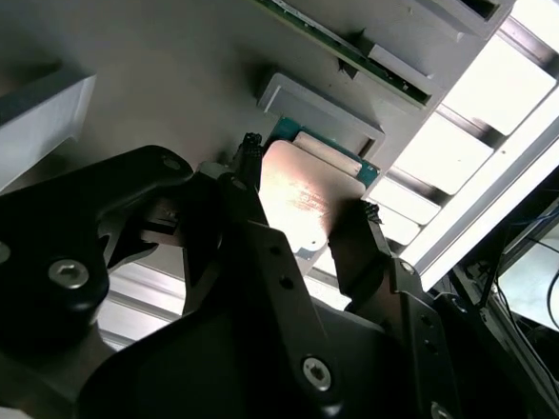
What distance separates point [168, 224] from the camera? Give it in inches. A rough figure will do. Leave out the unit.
4
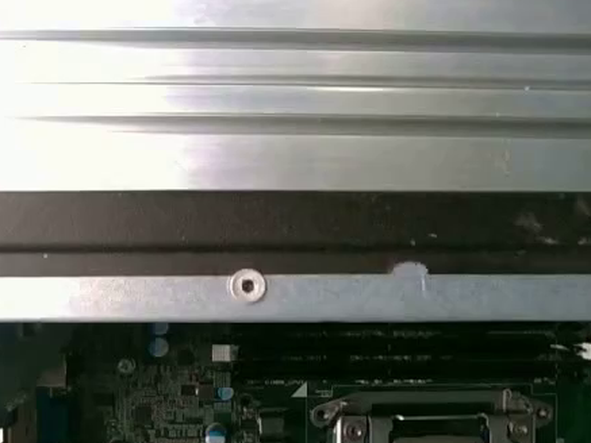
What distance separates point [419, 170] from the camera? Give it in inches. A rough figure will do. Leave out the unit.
10
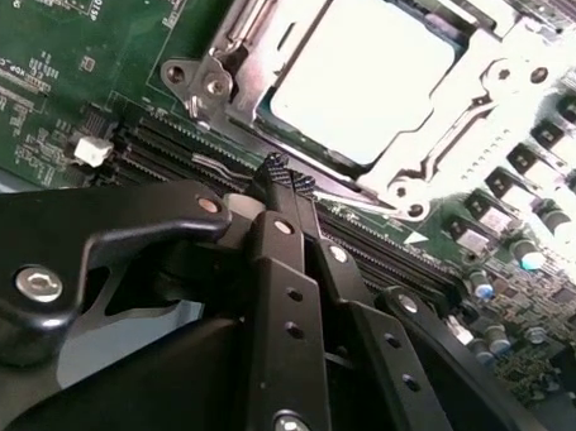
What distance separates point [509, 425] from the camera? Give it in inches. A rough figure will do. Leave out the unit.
4
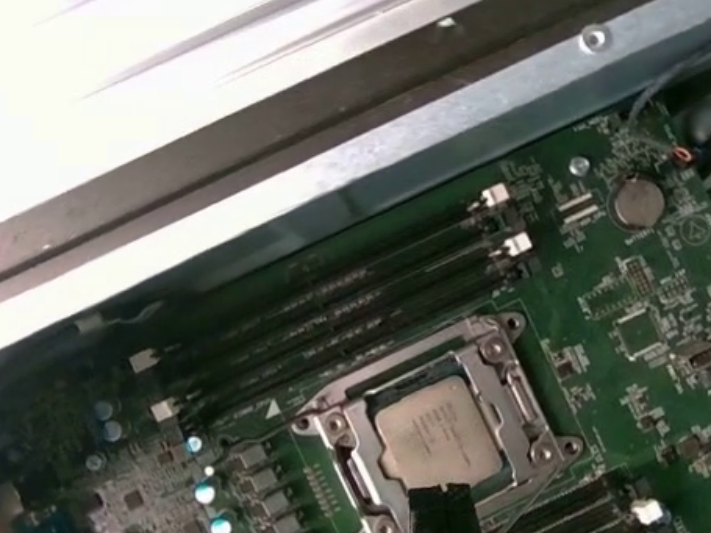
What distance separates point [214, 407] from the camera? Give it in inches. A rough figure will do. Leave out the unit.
10
